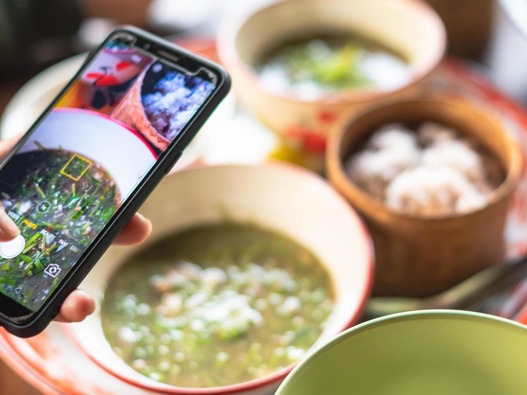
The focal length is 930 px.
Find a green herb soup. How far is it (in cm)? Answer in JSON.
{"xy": [217, 305], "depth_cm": 46.8}
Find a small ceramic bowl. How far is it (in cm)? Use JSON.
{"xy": [327, 17], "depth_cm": 62.9}
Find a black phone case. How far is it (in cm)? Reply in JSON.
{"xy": [118, 218], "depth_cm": 41.3}
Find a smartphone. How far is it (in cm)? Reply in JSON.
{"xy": [77, 177], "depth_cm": 42.4}
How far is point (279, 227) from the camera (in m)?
0.500
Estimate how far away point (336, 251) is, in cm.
47.4
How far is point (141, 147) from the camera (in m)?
0.424
